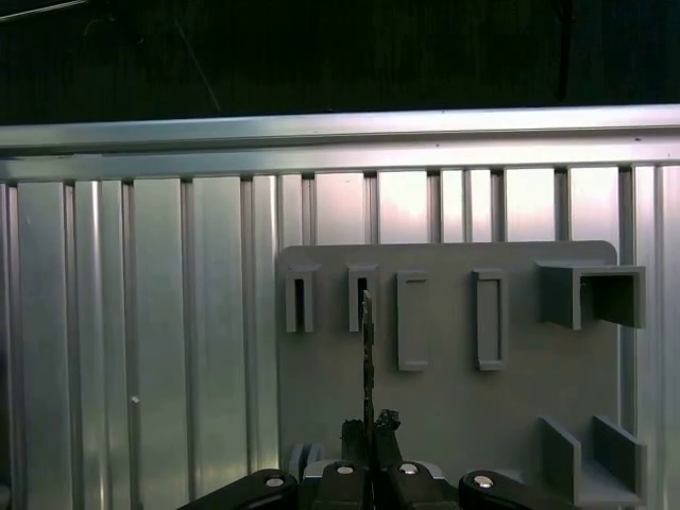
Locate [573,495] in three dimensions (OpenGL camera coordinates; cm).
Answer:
(12.5, -12.5, -22.1)

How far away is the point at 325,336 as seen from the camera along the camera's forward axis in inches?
10.40

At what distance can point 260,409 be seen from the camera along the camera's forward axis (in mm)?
272

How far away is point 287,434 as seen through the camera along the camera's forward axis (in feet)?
0.88

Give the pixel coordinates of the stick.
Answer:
(368,351)

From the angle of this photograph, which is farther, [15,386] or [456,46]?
[456,46]

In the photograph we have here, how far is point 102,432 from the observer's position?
27.7cm

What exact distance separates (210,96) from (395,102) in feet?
1.58

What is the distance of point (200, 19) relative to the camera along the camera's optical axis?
109.6cm

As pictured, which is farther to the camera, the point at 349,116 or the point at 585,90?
the point at 585,90

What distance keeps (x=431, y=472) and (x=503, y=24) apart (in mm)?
1217

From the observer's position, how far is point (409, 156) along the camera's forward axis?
26.6cm

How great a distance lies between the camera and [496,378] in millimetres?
259

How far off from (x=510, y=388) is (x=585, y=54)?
1.12 m

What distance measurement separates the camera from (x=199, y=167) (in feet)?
0.89

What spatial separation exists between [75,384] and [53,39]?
123.2 centimetres

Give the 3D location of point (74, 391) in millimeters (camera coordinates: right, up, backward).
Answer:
(-176, -87, -278)

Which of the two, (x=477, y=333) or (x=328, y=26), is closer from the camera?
(x=477, y=333)

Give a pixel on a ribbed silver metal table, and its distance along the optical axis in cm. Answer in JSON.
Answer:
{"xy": [160, 372], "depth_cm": 27.4}
